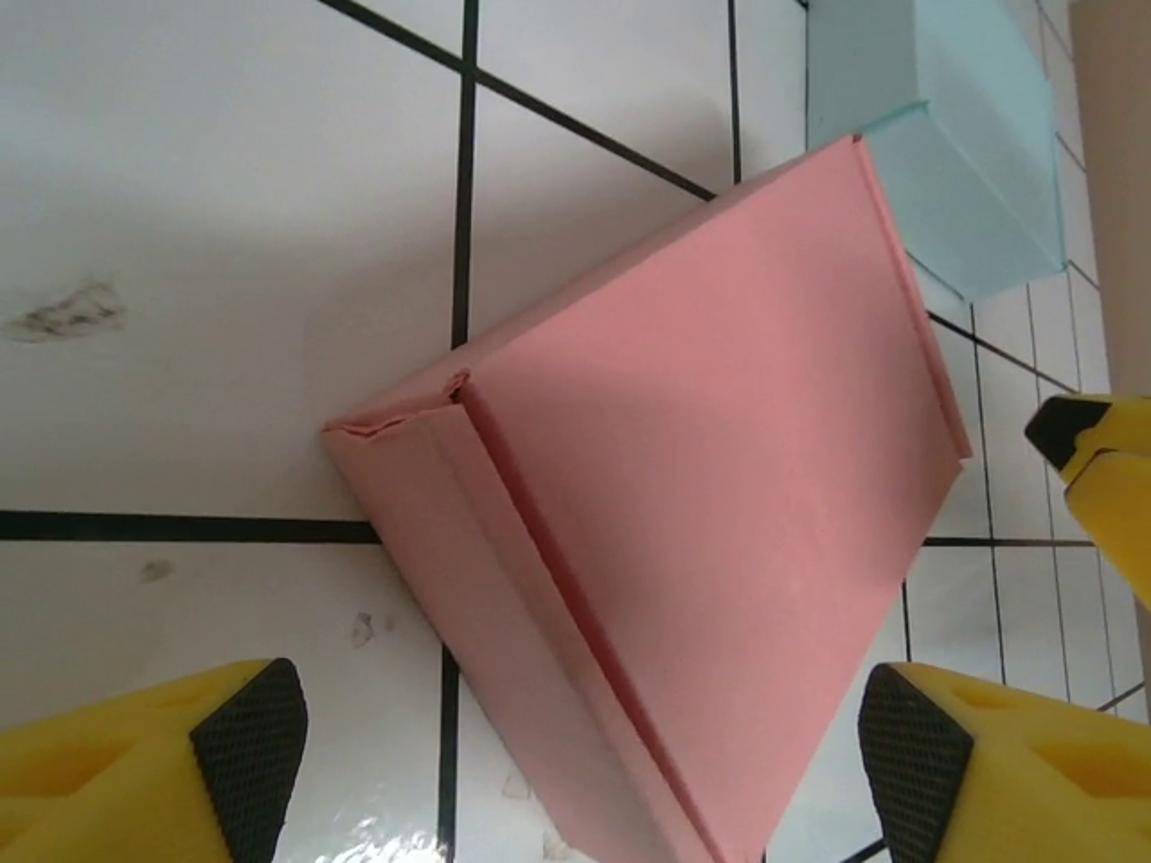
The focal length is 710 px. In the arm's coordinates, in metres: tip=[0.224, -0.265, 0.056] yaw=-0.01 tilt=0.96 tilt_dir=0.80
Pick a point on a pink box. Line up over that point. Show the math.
Pink box: pixel (653, 502)
Spot straight below the gripper: (398, 659)
Offset right in the picture ≈ 0.021 m
Offset up in the picture ≈ 0.027 m
Picture right, in the arm's axes = (cos(yaw), sin(yaw)) = (cos(-0.01), sin(-0.01)) = (1.000, -0.010)
Picture up, in the arm's axes = (-sin(yaw), cos(yaw)) = (0.010, 1.000)
Move = offset right * picture right + offset up * picture up = 0.021 * (1.000, -0.010) + 0.027 * (0.010, 1.000) = (0.021, 0.027) m
Goal = tip + move = (0.224, -0.265) + (0.021, 0.027) = (0.245, -0.238) m
Length of the move = sqrt(0.021^2 + 0.027^2) = 0.034 m
Lined up before moving (within 0.02 m)? 0.034 >= 0.02, so no
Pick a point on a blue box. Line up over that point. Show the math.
Blue box: pixel (937, 80)
Spot straight below the gripper: (398, 659)
Offset right in the picture ≈ 0.165 m
Offset up in the picture ≈ 0.175 m
Picture right, in the arm's axes = (cos(yaw), sin(yaw)) = (cos(-0.01), sin(-0.01)) = (1.000, -0.010)
Picture up, in the arm's axes = (-sin(yaw), cos(yaw)) = (0.010, 1.000)
Move = offset right * picture right + offset up * picture up = 0.165 * (1.000, -0.010) + 0.175 * (0.010, 1.000) = (0.167, 0.173) m
Goal = tip + move = (0.224, -0.265) + (0.167, 0.173) = (0.391, -0.092) m
Length of the move = sqrt(0.167^2 + 0.173^2) = 0.240 m
Lined up before moving (within 0.02 m)? 0.240 >= 0.02, so no
